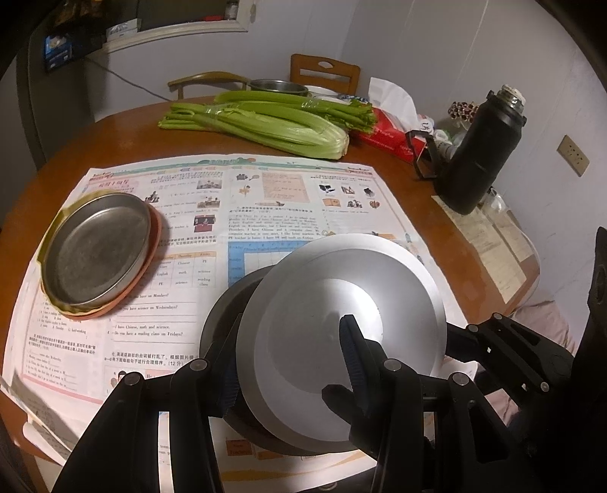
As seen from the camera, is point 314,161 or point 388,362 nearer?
point 388,362

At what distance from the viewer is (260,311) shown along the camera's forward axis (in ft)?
0.30

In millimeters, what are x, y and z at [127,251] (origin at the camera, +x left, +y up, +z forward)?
(169, 8, 184)

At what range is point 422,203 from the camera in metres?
0.38

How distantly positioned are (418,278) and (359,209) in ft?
0.75

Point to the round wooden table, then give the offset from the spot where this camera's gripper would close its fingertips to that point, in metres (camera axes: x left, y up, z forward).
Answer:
[125,129], offset (0.418, 0.348, 0.250)

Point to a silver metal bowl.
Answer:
(297, 341)

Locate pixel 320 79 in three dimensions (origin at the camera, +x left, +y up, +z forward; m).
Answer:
(-0.113, 0.978, 0.991)

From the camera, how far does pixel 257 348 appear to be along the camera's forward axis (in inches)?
3.59

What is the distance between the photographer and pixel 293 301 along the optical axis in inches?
4.90

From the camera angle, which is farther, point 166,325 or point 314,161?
point 314,161

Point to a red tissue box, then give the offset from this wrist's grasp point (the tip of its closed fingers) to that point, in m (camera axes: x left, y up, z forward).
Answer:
(387, 133), offset (-0.194, 0.312, 0.305)

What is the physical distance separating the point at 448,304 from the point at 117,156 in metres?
0.60

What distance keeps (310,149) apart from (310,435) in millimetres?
390

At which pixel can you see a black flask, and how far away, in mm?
(482, 152), 293 mm

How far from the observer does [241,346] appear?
0.287 ft

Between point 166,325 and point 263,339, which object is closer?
point 263,339

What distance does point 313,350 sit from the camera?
12.7 centimetres

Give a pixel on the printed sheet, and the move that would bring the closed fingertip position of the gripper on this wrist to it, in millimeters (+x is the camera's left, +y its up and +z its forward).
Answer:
[266,197], offset (43, 114, 163)

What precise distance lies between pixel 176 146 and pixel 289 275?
39.1 centimetres

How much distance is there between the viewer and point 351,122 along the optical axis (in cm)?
38.9

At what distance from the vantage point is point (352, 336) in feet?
0.32
